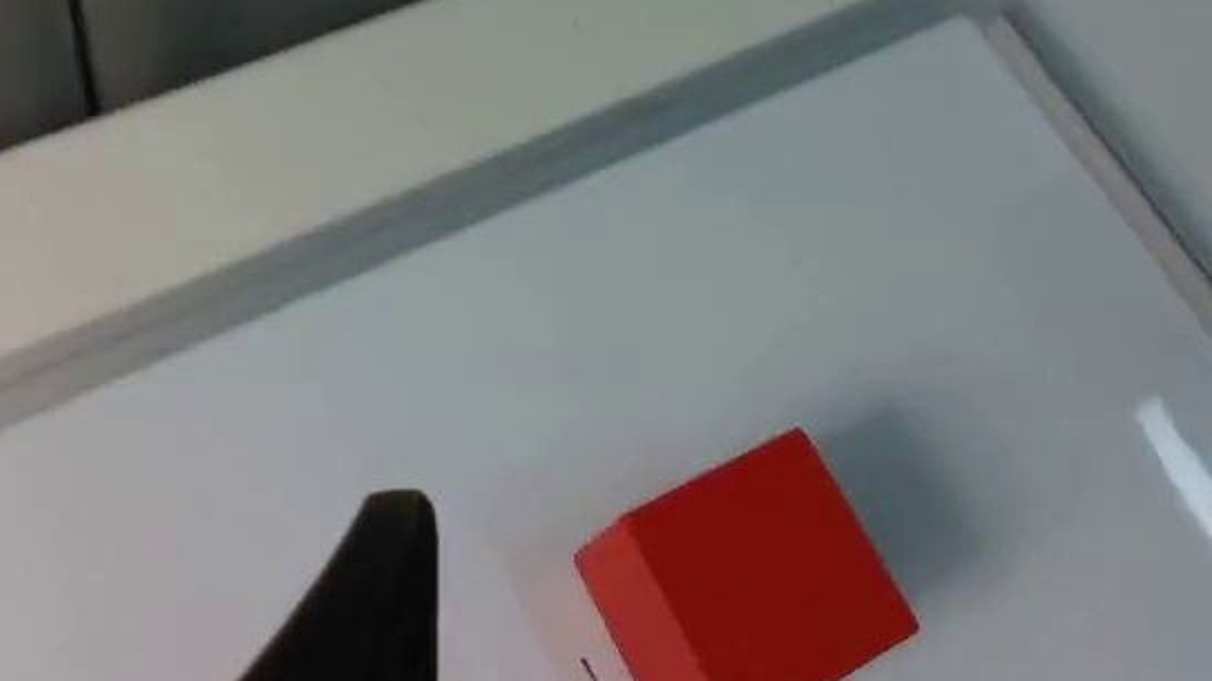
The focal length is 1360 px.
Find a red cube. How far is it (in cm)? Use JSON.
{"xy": [751, 574], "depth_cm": 30.1}
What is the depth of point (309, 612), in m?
0.09
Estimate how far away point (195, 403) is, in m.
0.34
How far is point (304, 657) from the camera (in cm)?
8.2
